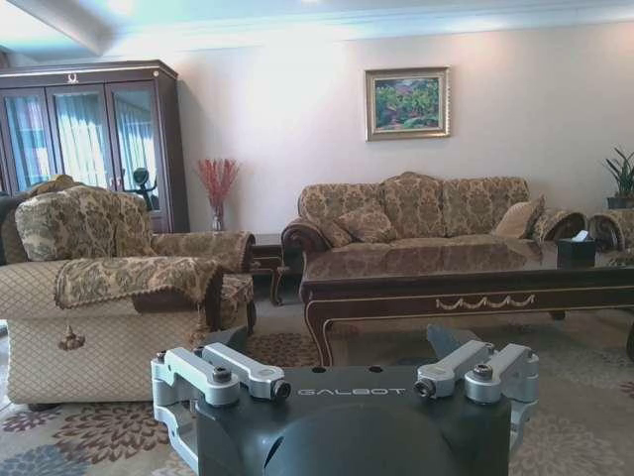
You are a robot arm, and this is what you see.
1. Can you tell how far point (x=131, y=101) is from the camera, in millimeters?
3394 mm
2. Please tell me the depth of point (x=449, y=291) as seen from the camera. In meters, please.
1.825 m
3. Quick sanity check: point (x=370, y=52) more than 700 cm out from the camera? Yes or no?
No
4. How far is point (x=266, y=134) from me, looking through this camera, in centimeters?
380.4 cm
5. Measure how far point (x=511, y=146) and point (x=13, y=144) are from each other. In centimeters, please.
461.3 cm
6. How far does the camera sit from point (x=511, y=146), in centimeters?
377.0 cm
